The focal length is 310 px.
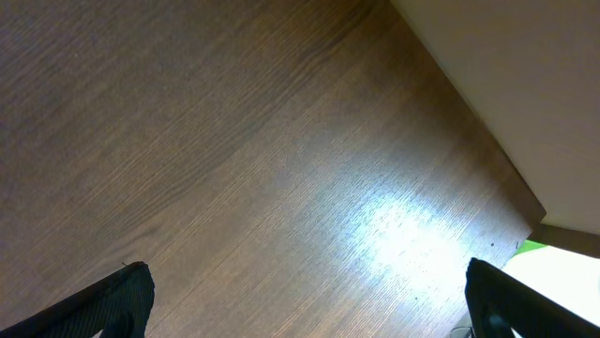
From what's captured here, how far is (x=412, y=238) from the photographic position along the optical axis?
0.398m

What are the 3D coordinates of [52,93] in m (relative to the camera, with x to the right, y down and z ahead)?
(-0.238, -0.072, 0.292)

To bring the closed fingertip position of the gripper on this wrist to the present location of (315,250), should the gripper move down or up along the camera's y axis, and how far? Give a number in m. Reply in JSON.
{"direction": "down", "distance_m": 0.064}

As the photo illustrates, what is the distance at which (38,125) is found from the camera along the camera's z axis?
0.292 metres

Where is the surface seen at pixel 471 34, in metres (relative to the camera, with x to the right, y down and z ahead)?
(0.187, -0.143, 0.324)

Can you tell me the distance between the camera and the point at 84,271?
30.8 cm

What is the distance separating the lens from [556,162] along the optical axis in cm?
36.2

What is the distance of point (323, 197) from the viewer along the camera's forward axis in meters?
0.365

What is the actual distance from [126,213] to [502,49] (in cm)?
42.3

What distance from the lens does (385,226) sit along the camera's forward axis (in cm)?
38.7

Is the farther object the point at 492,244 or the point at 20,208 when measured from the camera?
the point at 492,244

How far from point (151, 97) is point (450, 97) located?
36.4 centimetres

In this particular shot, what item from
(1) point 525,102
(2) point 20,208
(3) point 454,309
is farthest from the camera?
(3) point 454,309

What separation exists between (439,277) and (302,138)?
26.8 centimetres

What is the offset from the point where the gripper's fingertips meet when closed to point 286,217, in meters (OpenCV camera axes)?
(-0.012, 0.023, 0.261)

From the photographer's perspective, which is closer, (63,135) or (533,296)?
(533,296)

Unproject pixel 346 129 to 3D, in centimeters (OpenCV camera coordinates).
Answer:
(5.9, -4.7, 36.7)

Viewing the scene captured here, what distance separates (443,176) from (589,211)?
174 millimetres

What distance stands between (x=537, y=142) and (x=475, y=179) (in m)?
0.084

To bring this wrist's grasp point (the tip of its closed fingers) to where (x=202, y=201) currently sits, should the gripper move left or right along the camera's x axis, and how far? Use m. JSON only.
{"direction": "left", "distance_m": 0.103}

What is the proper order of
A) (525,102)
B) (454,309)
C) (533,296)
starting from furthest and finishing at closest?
(454,309) > (525,102) > (533,296)

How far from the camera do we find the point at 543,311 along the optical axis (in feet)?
0.209

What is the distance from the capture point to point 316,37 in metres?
0.351

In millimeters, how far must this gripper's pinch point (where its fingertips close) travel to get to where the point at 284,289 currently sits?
288

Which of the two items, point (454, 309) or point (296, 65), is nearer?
point (296, 65)

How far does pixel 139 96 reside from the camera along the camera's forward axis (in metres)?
0.311

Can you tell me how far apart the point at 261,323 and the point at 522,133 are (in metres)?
0.390
